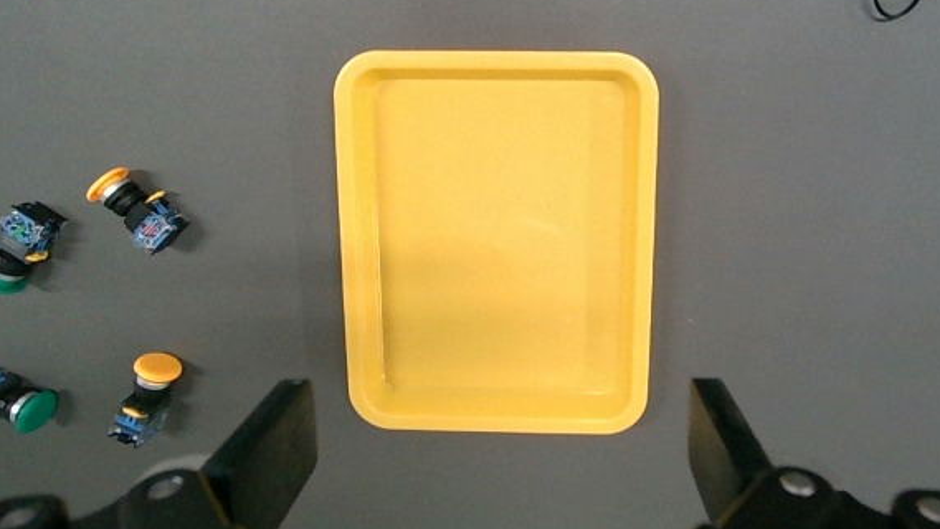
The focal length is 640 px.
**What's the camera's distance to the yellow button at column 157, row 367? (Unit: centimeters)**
About 58.7 centimeters.

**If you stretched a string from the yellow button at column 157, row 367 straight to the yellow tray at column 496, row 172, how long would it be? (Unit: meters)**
About 0.365 meters.

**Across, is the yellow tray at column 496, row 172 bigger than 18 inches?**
No.

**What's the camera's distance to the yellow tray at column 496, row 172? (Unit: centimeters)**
About 55.9 centimeters.

